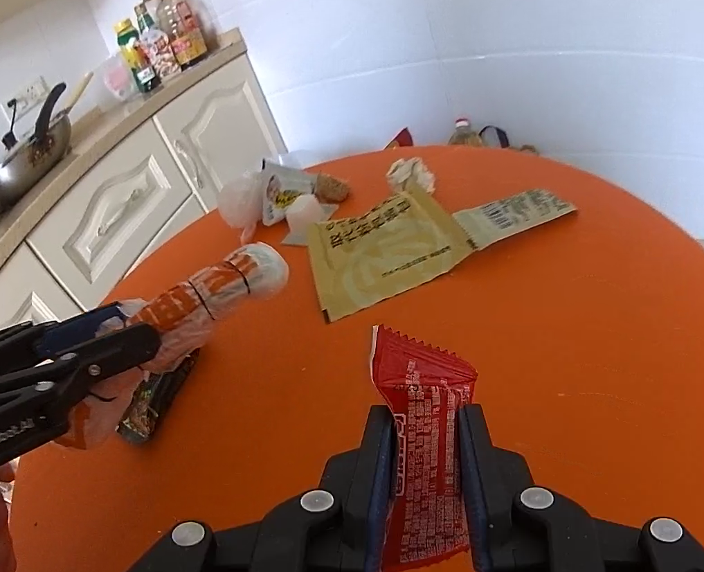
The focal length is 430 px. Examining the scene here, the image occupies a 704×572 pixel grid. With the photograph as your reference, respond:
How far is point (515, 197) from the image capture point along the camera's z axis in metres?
0.270

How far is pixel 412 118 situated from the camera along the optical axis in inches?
43.96

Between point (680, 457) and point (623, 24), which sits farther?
point (623, 24)

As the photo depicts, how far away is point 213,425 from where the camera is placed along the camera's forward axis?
23.4 centimetres

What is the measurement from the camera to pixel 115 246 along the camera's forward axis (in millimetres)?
807

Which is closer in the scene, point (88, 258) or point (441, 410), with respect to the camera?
point (441, 410)

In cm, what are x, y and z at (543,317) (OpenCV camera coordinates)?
(10.2, 1.6, 21.2)

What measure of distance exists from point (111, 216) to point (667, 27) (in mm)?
1317

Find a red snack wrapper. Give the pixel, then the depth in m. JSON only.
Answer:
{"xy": [424, 379], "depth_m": 0.105}

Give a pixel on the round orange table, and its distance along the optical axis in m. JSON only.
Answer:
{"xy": [639, 372], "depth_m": 0.168}

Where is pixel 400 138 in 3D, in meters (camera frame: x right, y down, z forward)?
(0.123, -0.406, 1.120)

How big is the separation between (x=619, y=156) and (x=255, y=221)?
3.429ft

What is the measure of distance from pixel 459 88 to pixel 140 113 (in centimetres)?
78.4

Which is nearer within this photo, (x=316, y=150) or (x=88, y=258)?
(x=88, y=258)

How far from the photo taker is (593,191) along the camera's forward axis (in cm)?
27.2

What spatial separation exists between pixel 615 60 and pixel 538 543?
111.0 centimetres

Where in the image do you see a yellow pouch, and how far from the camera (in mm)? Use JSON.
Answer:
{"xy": [390, 248], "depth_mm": 277}

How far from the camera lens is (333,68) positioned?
1.080m

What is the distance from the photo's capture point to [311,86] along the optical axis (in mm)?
1143

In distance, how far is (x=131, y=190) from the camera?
2.729 feet
